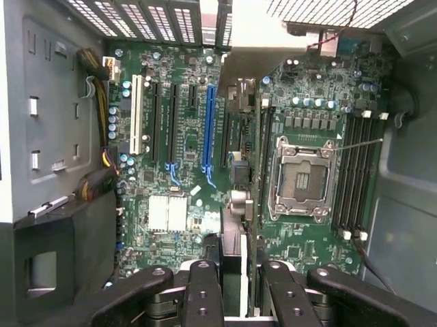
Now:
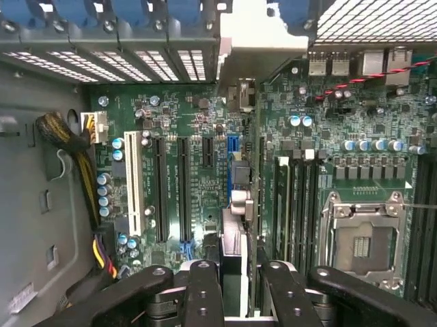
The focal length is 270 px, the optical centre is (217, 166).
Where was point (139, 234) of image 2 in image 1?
[137, 153]
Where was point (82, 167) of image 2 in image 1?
[99, 98]
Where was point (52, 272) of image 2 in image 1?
[75, 162]
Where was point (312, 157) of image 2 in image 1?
[267, 105]
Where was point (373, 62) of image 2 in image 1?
[312, 39]
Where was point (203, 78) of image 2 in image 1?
[193, 41]
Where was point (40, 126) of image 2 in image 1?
[80, 55]
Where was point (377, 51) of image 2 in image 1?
[315, 31]
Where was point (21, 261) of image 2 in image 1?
[60, 141]
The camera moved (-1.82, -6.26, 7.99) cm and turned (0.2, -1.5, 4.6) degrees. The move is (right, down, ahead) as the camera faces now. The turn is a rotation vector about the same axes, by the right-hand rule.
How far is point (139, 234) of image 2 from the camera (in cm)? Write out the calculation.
Same point in image 1: (137, 153)
Lens distortion: small
Without the rotation = (137, 153) rotated by (-0.2, 1.5, -4.6) degrees = (144, 160)
Disparity in y = 160 - 234 = -74 px
Pixels from centre = 160 - 166 = -6 px
Depth = (focal length * move down - pixels from centre * move ahead) / disparity = (270 * (-6.26) - (-6) * 7.99) / (-74) = (-1690.2 - (-47.94)) / (-74) = -1642.26 / (-74) = 22.2 cm
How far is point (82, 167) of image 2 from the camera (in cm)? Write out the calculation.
Same point in image 1: (99, 98)
Lens distortion: small
Without the rotation = (99, 98) rotated by (-0.2, 1.5, -4.6) degrees = (102, 109)
Disparity in y = 109 - 167 = -58 px
Pixels from centre = 109 - 166 = -57 px
Depth = (focal length * move down - pixels from centre * move ahead) / disparity = (270 * (-6.26) - (-57) * 7.99) / (-58) = (-1690.2 - (-455.43)) / (-58) = -1234.77 / (-58) = 21.3 cm
